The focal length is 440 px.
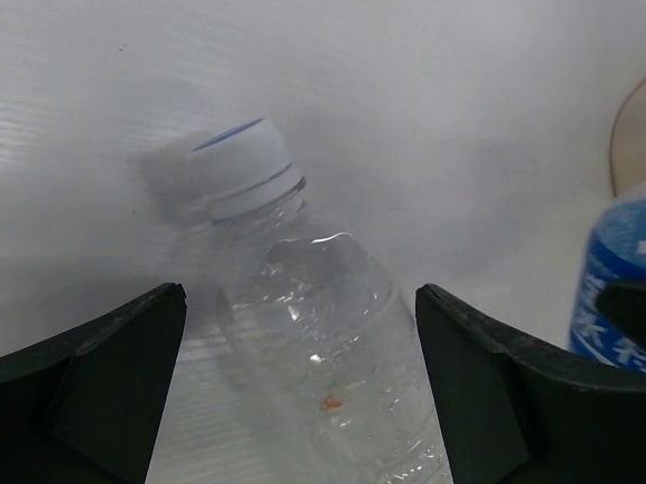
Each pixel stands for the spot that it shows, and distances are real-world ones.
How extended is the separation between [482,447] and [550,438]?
30 mm

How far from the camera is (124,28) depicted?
0.455 ft

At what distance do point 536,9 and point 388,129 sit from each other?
0.441 feet

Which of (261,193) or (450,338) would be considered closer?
(450,338)

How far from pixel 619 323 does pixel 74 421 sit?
0.15 m

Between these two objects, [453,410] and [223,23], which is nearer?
[453,410]

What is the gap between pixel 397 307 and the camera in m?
0.22

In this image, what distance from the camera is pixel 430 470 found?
0.803 feet

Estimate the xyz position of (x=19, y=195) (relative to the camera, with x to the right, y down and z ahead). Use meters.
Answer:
(-0.091, -0.014, 0.128)

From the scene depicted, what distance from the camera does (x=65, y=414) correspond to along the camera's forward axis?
7.9 centimetres

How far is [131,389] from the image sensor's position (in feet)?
0.35

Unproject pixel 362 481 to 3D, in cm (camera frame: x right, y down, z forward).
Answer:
(2.0, 12.0, 21.7)

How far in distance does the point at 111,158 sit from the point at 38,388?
89 mm

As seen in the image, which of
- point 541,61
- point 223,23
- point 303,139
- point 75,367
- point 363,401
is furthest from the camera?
point 541,61

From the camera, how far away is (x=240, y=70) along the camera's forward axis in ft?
0.53

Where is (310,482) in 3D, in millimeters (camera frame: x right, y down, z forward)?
(-6, 111, 199)

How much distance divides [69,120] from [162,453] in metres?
0.12

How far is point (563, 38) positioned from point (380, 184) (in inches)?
6.71

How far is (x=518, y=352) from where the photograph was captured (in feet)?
0.28

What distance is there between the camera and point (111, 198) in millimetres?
142

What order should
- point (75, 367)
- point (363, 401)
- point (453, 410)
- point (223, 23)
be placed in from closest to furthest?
point (75, 367), point (453, 410), point (223, 23), point (363, 401)

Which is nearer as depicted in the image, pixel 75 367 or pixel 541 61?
pixel 75 367

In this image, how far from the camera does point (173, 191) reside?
0.15 metres
